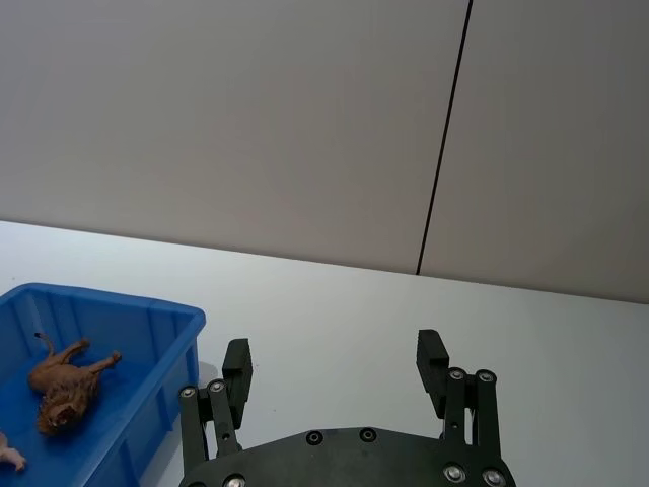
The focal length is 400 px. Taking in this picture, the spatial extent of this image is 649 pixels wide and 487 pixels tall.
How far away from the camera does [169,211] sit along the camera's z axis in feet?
1.918

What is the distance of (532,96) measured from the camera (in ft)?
1.471

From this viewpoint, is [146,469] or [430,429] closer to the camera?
[146,469]

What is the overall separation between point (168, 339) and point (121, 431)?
0.122 metres

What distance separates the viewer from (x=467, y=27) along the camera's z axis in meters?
0.429

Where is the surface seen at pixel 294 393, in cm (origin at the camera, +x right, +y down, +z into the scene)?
(-2.5, 13.6, 36.4)

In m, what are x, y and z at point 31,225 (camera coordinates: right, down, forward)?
(-0.451, -0.028, 0.614)

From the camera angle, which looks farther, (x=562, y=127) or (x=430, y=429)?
(x=562, y=127)

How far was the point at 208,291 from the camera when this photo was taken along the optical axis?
0.496 m

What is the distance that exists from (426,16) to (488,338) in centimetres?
36.1

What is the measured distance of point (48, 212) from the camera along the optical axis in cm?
61.4

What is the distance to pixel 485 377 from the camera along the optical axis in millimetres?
148

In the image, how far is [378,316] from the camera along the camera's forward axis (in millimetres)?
472

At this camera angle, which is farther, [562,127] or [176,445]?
[562,127]

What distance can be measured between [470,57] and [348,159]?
0.179 meters

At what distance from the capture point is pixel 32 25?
49.1cm

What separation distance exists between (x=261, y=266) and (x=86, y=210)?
0.290m

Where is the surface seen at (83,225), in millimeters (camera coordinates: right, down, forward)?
(-370, -28, 615)

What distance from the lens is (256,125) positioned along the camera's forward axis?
509 mm

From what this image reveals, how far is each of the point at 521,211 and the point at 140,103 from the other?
0.513 meters

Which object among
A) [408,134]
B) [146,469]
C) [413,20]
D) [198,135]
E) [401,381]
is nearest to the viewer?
[146,469]

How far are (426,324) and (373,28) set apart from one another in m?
0.339

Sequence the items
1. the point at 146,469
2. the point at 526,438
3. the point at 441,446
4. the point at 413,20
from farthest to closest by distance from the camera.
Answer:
the point at 413,20 > the point at 526,438 > the point at 146,469 > the point at 441,446
